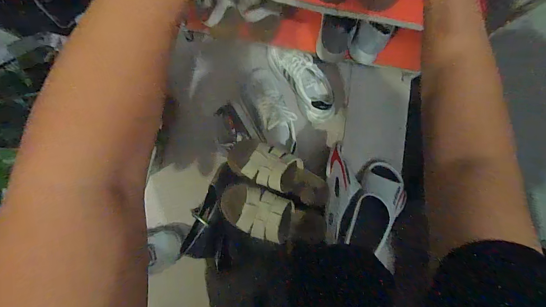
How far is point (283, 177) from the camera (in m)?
0.57
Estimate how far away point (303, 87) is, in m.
0.67
